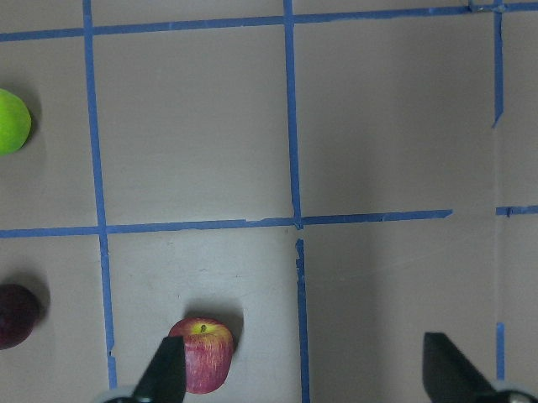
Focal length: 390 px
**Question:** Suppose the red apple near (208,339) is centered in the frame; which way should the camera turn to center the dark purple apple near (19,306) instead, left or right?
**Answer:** Left

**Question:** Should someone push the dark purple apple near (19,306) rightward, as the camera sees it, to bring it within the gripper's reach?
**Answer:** Yes

